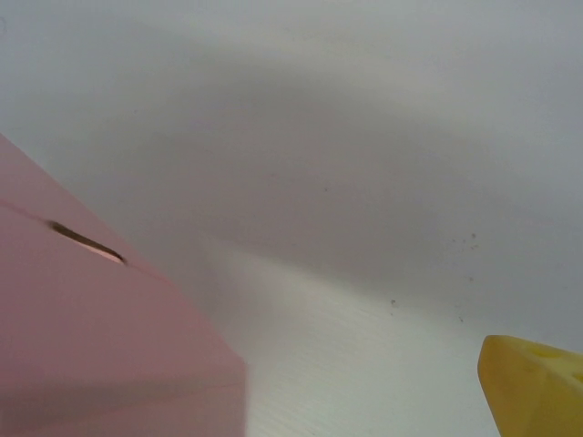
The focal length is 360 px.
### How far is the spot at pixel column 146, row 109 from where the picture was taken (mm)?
About 319mm.

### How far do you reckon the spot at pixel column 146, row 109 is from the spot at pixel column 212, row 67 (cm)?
It comes to 7.2cm.

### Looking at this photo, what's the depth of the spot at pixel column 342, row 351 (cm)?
It's roughly 22.8cm from the lens.

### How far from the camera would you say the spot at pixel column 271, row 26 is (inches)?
Close to 13.2in.

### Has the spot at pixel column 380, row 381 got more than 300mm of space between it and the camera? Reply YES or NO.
NO

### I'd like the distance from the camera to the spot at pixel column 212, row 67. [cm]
Approximately 32.6cm.

